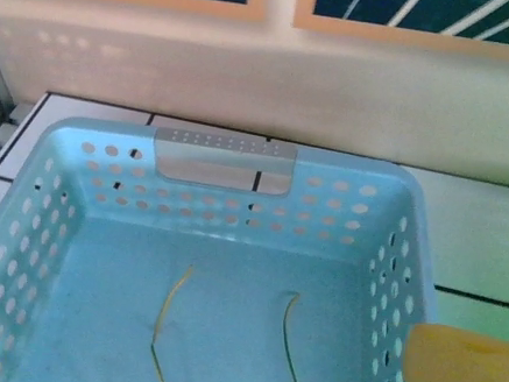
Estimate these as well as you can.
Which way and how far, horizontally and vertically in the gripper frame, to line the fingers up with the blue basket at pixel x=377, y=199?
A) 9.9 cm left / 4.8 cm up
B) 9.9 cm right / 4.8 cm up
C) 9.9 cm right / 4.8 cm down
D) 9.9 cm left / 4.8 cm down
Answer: C
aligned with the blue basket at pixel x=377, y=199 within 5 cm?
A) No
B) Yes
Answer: A
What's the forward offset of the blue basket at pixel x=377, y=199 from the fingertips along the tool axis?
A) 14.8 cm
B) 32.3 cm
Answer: A
